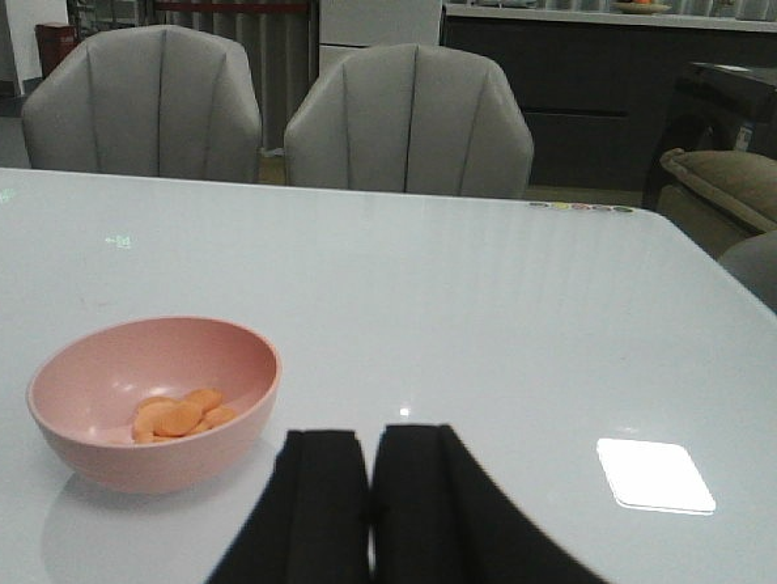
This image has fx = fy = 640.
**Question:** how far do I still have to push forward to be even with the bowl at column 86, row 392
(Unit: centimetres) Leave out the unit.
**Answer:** 22.9

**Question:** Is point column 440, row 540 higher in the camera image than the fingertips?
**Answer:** no

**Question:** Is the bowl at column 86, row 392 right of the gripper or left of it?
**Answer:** left

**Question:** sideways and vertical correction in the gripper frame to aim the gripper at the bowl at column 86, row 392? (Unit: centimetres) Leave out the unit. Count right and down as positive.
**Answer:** -15.8, 10.9

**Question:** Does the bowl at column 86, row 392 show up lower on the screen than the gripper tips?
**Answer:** no

